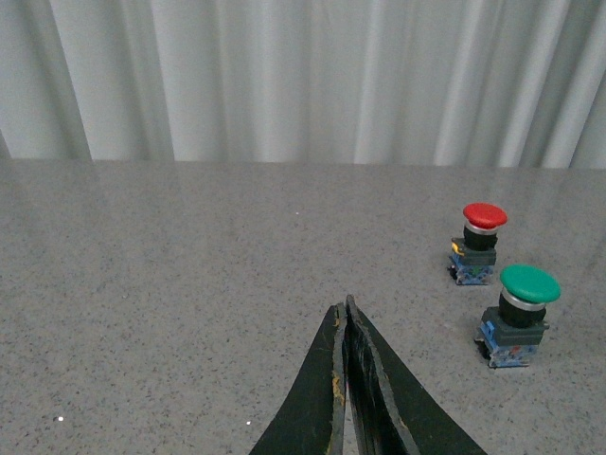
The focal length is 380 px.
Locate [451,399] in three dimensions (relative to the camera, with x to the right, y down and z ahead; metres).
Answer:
(0.105, 0.118, 0.265)

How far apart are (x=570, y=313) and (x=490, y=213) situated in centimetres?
11.6

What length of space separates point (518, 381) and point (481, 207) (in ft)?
0.512

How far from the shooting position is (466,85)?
0.603 metres

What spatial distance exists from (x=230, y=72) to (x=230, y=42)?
0.148 feet

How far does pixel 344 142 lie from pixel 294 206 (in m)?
0.195

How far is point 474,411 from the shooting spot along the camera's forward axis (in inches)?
10.14

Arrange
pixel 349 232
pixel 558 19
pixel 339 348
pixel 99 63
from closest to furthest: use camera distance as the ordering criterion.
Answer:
pixel 339 348 → pixel 349 232 → pixel 558 19 → pixel 99 63

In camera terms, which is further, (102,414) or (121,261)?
(121,261)

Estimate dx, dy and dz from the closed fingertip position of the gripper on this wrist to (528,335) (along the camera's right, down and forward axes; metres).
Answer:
(0.154, 0.056, 0.171)

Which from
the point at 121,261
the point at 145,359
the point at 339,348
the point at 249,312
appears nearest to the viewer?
the point at 339,348

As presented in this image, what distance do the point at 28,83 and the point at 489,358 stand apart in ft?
2.538

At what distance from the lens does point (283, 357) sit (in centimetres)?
29.6

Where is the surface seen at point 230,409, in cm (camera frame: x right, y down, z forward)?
(-4.9, 12.1, 25.7)

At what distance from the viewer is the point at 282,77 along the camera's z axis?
60.6cm

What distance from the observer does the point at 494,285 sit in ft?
1.237

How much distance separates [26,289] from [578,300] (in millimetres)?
536

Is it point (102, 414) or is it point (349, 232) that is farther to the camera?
point (349, 232)

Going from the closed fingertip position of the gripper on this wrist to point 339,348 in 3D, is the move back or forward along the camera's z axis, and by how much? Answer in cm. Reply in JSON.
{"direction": "back", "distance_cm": 2.3}

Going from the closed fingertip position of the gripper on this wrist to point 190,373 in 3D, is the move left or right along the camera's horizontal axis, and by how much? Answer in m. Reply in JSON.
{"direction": "left", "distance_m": 0.095}

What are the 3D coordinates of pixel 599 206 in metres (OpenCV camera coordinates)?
(0.426, -0.039, 0.537)

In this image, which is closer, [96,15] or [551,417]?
[551,417]

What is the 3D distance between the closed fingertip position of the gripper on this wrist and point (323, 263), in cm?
30.9

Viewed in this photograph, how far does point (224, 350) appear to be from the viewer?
0.994 feet

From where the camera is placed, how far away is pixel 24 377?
0.279 m

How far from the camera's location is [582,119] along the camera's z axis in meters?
0.619

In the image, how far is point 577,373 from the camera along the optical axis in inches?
11.20
